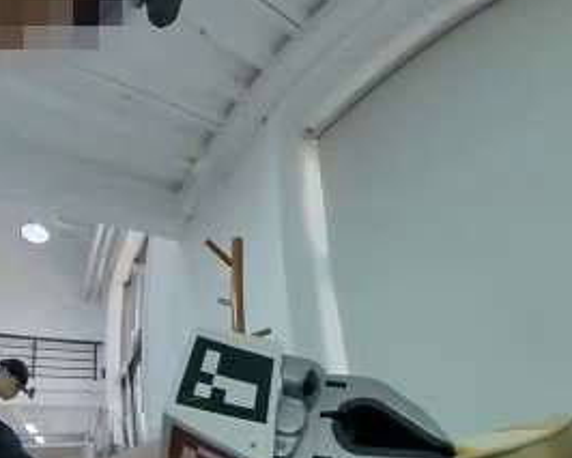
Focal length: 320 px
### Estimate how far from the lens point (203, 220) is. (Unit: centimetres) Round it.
221cm.

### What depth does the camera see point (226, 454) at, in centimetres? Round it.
16cm.

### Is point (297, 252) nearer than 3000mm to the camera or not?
Yes.

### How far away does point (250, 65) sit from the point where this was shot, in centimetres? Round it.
181cm.

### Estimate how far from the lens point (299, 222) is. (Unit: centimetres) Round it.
137cm.

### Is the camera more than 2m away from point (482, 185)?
No.

